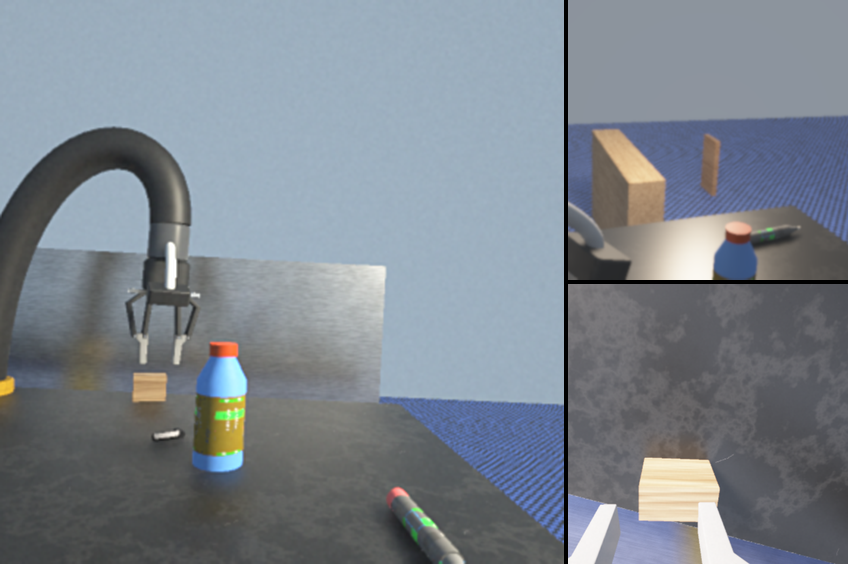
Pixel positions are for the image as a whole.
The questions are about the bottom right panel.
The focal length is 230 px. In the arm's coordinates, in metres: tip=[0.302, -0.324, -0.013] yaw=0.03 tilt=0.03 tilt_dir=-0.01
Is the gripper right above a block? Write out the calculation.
Block: at (675, 489)
Going straight down, the gripper lands at: (659, 497)
Offset right in the image ~ 0.011 m
Offset up in the image ~ 0.006 m
Image right, in the arm's axes = (cos(yaw), sin(yaw)) = (cos(0.03), sin(0.03)) = (1.000, 0.030)
Image up, in the arm's axes = (-sin(yaw), cos(yaw)) = (-0.030, 1.000)
Move = offset right * image right + offset up * image up = 0.011 * (1.000, 0.030) + 0.006 * (-0.030, 1.000) = (0.011, 0.006) m
New position = tip + move = (0.302, -0.324) + (0.011, 0.006) = (0.313, -0.318) m
Length of the move = sqrt(0.011**2 + 0.006**2) = 0.013 m
Lined up (within 0.02 m)? 0.013 < 0.02, so yes
